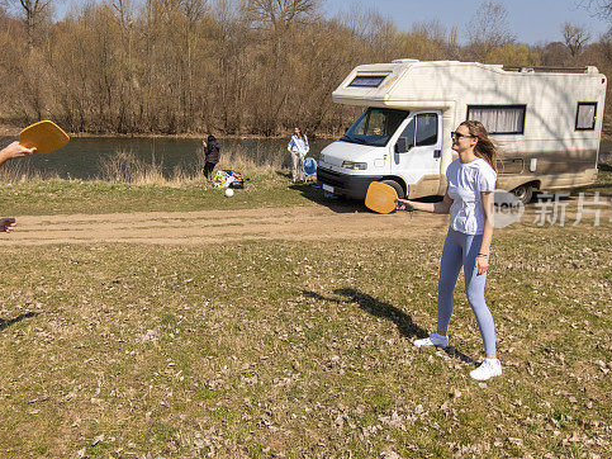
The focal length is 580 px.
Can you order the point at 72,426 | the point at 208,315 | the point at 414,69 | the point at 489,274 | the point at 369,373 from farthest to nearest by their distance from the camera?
the point at 414,69, the point at 489,274, the point at 208,315, the point at 369,373, the point at 72,426

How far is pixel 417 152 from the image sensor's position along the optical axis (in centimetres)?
1457

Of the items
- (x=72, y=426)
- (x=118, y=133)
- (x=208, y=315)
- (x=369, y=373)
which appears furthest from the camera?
(x=118, y=133)

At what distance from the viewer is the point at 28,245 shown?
10819mm

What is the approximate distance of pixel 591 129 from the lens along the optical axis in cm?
1651

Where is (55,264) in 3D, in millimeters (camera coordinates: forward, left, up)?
(9332, 4156, -577)

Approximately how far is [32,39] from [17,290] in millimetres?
49756

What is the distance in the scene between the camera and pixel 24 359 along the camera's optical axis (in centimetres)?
605

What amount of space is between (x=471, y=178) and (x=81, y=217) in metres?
10.5

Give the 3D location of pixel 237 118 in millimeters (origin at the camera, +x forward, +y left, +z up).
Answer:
(44363, 5338, 8607)

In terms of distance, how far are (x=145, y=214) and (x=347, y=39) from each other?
3729 centimetres

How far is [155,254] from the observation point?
1038cm

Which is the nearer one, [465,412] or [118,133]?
[465,412]

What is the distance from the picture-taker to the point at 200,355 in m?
6.35

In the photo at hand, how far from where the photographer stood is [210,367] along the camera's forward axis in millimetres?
6119

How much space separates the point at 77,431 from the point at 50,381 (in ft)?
3.24

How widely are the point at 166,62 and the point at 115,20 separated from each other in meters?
4.97

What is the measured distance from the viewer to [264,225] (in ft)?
44.7

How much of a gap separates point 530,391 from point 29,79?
143ft

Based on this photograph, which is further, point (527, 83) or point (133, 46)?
point (133, 46)

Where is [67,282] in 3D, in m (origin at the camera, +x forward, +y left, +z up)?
(8.45, 3.56, -0.79)

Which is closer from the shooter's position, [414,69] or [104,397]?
[104,397]

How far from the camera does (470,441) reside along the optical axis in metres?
5.12
